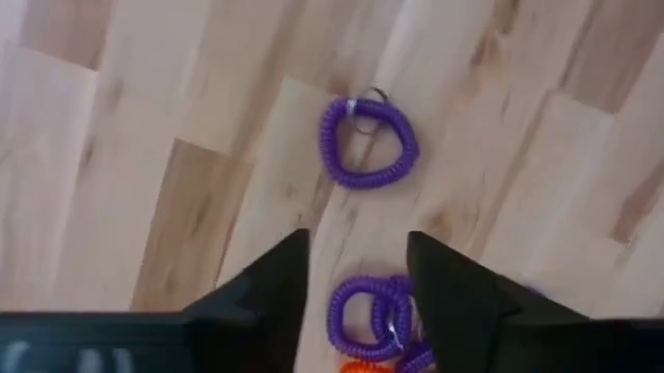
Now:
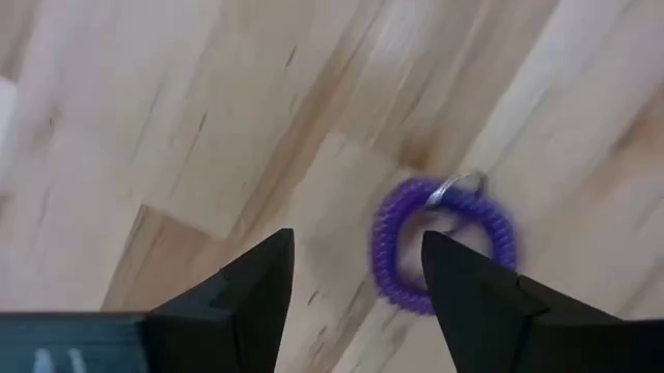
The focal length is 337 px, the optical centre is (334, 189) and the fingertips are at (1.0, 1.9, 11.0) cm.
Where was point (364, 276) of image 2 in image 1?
[322, 172]
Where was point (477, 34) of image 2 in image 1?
[366, 3]
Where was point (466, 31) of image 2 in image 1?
[359, 2]
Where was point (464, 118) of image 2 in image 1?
[367, 56]
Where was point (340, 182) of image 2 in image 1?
[295, 110]
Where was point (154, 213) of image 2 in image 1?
[182, 144]
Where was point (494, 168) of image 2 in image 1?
[393, 87]
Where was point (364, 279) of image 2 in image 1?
[322, 175]
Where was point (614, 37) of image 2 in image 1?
out of view
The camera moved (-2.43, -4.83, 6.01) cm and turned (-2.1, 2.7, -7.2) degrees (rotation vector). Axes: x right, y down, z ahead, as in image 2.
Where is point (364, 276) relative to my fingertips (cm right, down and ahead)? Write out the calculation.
Same point in image 1: (322, 172)
Lens distortion: small
Corrected for the turn = (322, 172) rotated by (2.1, -2.7, 7.2) degrees = (309, 157)
Disparity in y = 157 − 276 = -119 px
Pixels from centre = 157 − 189 = -32 px
Depth = (focal length × move down − pixels from centre × move ahead) / disparity = (337 × (-4.83) − (-32) × 6.01) / (-119) = (-1627.71 − (-192.32)) / (-119) = -1435.39 / (-119) = 12.1 cm
Right of the camera = (x − centre x) × depth / focal length = (364 − 334) × 12.1 / 337 = 1.1 cm
Down from the camera = (y − centre y) × depth / focal length = (276 − 189) × 12.1 / 337 = 3.1 cm
Offset = (right, down, depth) − fingertips = (1.1, 3.1, 12.1) − (1.0, 1.9, 11.0) = (0.1, 1.2, 1.1) cm
If I closed now, would that point be between the fingertips? maybe
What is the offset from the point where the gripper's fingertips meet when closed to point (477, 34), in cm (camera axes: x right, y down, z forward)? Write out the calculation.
Same point in image 1: (366, 3)
Lens distortion: small
Corrected for the turn = (366, 3) rotated by (2.1, -2.7, 7.2) degrees = (375, -8)
Disparity in x = 375 − 477 = -102 px
Pixels from centre = 375 − 334 = 41 px
Depth = (focal length × move right − pixels from centre × move ahead) / disparity = (337 × (-2.43) − 41 × 6.01) / (-102) = (-818.91 − 246.41) / (-102) = -1065.32 / (-102) = 10.4 cm
Right of the camera = (x − centre x) × depth / focal length = (477 − 334) × 10.4 / 337 = 4.4 cm
Down from the camera = (y − centre y) × depth / focal length = (34 − 189) × 10.4 / 337 = -4.8 cm
Offset = (right, down, depth) − fingertips = (4.4, -4.8, 10.4) − (1.0, 1.9, 11.0) = (3.4, -6.7, -0.6) cm
If I closed now, would that point be between the fingertips? no
